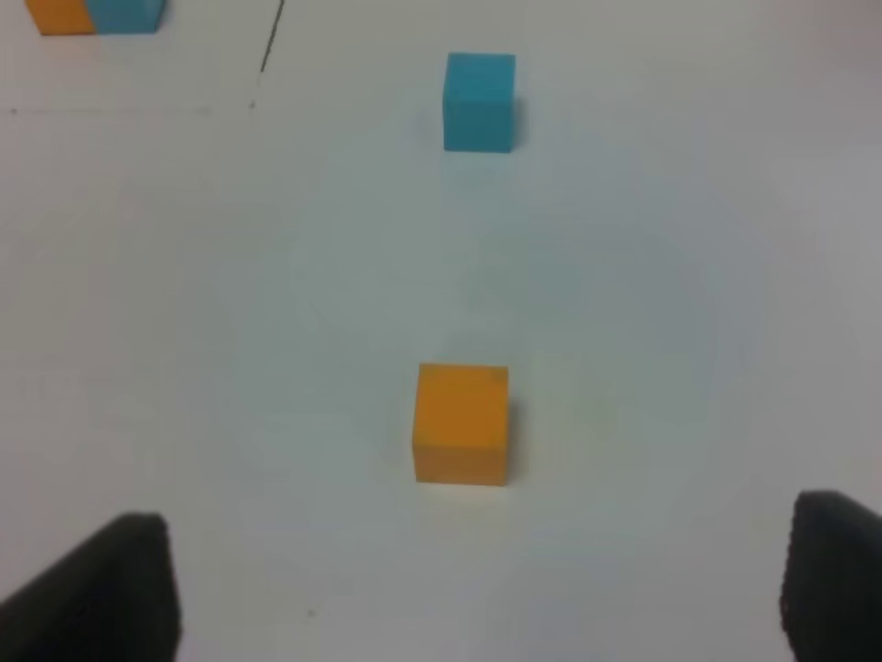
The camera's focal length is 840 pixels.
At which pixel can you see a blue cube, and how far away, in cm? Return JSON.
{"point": [481, 101], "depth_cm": 48.1}
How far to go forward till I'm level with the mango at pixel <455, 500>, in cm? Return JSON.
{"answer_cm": null}
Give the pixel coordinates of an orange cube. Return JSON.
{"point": [462, 424]}
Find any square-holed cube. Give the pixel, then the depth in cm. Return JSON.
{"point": null, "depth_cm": null}
